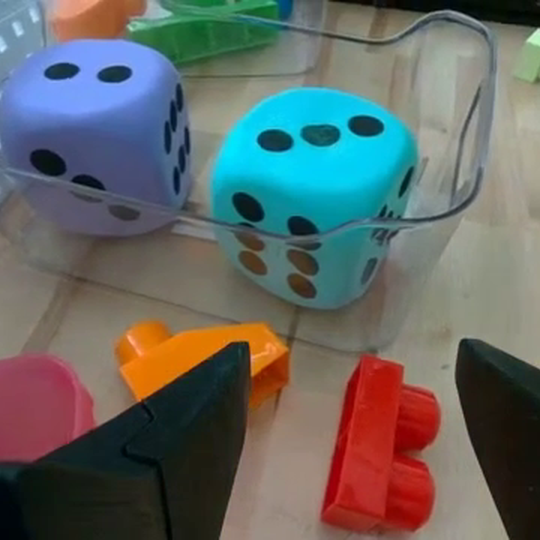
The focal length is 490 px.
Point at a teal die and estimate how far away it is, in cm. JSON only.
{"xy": [314, 171], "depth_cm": 20.4}
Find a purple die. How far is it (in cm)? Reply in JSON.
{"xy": [93, 114], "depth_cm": 22.5}
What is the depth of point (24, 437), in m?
0.19
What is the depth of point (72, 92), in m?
0.23
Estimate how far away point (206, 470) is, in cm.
7.5
